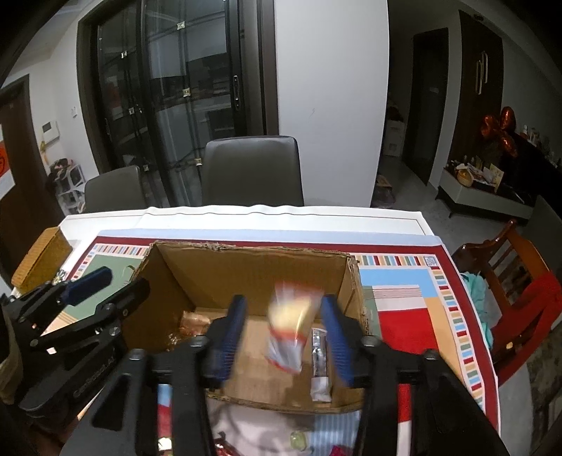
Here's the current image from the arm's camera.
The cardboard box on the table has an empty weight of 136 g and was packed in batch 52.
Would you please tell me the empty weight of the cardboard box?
136 g
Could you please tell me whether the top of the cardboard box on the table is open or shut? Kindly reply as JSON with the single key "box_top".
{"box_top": "open"}
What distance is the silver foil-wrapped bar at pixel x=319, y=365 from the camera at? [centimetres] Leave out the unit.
23.9
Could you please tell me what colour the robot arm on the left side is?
Black
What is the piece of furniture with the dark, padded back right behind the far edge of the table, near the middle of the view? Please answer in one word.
Chair
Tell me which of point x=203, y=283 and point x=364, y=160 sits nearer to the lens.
point x=203, y=283
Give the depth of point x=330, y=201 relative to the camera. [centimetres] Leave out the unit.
138.8
